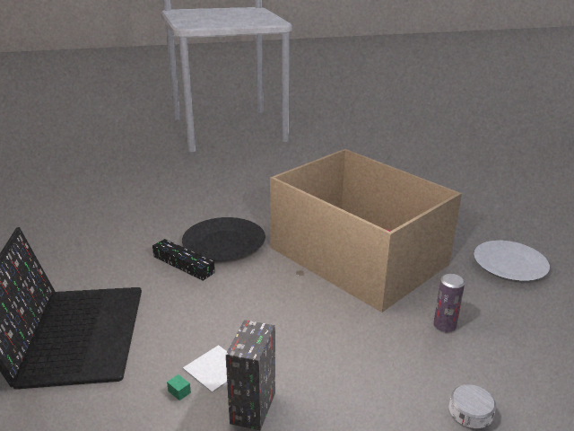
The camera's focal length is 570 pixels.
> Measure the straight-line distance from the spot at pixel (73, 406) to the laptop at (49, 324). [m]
0.26 metres or so.
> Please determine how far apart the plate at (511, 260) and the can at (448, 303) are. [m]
Around 0.41 metres, point to point.
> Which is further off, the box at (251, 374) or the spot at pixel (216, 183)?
The spot at pixel (216, 183) is further away.
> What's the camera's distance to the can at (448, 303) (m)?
About 1.25 metres.
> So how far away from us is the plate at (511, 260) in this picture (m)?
It's roughly 1.55 metres from the lens.
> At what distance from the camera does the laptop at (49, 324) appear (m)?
I'd say 1.30 metres.
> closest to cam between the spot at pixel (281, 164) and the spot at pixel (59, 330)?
the spot at pixel (59, 330)
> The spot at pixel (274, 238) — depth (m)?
The spot at pixel (274, 238) sits about 1.58 metres away.
